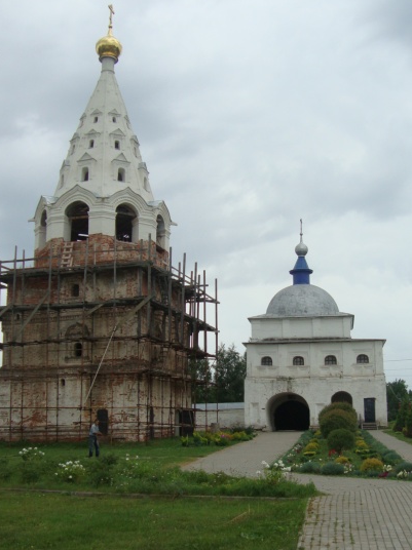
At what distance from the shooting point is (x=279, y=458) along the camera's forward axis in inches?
813

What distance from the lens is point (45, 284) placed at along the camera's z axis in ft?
99.6

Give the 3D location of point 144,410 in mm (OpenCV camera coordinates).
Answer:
(-2566, 5675, 27925)

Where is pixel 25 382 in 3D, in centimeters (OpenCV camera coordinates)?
(-777, 463, 2913)

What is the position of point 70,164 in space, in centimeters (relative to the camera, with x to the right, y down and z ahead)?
(-640, -520, 3250)

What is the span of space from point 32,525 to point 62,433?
1968cm

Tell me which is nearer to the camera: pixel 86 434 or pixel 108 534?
pixel 108 534

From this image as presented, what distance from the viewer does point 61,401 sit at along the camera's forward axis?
2860cm

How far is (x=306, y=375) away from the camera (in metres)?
39.4

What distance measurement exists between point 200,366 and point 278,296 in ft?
24.1

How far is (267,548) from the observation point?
7.71m

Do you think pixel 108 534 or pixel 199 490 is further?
pixel 199 490

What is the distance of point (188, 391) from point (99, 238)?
8.87m

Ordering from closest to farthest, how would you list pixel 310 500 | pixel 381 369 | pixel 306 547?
1. pixel 306 547
2. pixel 310 500
3. pixel 381 369

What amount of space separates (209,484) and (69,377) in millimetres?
17160

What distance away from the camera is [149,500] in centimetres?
1154

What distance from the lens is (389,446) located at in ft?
83.1

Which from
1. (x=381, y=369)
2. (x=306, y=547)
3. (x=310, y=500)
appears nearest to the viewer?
(x=306, y=547)

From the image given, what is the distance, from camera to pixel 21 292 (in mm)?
30389

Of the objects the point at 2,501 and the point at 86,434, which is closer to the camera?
the point at 2,501

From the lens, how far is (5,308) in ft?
97.1

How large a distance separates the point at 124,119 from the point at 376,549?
2866cm

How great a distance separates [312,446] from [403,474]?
8.90m
